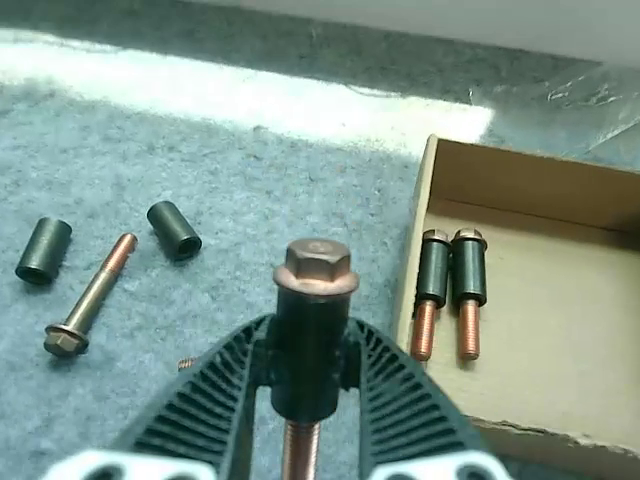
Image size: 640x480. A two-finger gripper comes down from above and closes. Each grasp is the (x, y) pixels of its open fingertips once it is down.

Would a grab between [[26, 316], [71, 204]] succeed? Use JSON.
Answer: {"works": true}

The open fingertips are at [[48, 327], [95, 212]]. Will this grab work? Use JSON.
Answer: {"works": false, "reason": "slips"}

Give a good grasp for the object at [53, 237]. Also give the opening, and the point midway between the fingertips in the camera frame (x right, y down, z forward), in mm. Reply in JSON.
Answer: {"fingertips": [[14, 255], [84, 256]], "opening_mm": 38, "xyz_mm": [-156, 8, 251]}

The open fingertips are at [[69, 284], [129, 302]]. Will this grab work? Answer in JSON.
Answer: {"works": true}

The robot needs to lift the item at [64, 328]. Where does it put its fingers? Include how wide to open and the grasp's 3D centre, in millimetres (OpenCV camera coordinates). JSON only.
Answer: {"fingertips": [[71, 285], [128, 300]], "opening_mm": 33, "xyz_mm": [-122, 28, 239]}

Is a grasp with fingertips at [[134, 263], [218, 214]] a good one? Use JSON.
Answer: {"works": true}

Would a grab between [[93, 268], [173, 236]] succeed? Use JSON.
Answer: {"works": false, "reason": "finger_hits_object"}

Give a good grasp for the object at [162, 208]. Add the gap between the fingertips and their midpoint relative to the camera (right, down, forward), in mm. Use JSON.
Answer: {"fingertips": [[143, 250], [205, 218]], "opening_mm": 39, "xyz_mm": [-91, -4, 264]}

